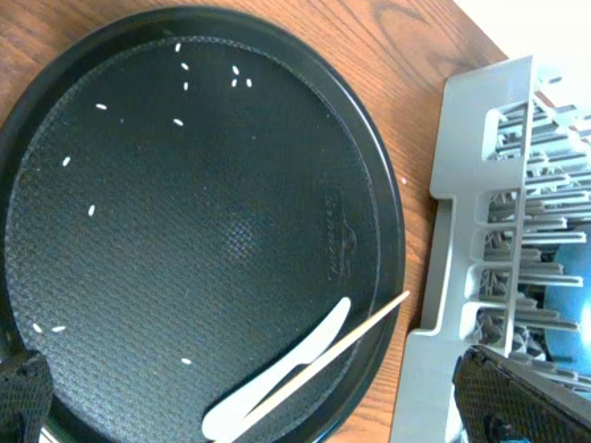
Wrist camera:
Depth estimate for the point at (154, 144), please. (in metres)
0.301 metres
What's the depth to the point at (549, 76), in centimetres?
51.0 centimetres
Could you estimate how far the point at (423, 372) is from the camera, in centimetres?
44.0 centimetres
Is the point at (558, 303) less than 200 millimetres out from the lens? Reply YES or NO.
NO
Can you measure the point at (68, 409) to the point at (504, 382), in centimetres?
26.4 centimetres
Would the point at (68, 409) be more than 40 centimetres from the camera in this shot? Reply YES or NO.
NO
